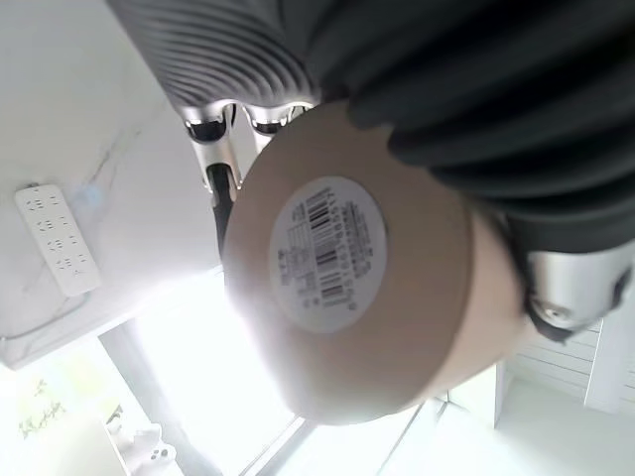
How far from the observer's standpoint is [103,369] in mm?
969

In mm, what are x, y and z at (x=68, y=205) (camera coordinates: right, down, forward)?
(-508, -103, 623)

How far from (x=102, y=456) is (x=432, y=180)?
0.666 m

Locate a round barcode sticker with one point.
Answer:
(325, 250)

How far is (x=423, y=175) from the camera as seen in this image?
0.068 metres

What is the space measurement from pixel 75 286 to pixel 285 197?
28.87 inches

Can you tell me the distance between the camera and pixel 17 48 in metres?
0.538

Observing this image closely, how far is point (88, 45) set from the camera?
2.007 feet

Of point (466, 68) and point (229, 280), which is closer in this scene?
point (466, 68)

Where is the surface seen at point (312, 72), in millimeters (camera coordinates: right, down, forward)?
(-2, -39, 66)

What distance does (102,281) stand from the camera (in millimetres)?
687

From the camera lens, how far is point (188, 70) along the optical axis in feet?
0.277

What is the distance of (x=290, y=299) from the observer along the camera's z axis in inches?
3.56

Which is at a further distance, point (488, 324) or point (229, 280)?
point (229, 280)

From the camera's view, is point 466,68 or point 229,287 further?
point 229,287

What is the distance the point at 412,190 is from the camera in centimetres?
7.0

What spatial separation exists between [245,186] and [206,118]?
27 mm

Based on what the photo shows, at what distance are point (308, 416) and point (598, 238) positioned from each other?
8.4 cm
